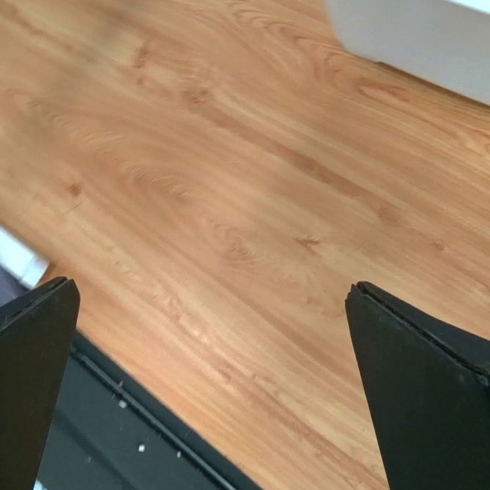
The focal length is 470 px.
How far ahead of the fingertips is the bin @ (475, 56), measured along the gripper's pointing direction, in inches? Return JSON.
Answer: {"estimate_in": 8.8}
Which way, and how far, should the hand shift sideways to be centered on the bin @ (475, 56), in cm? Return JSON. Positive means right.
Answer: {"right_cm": 18.7}
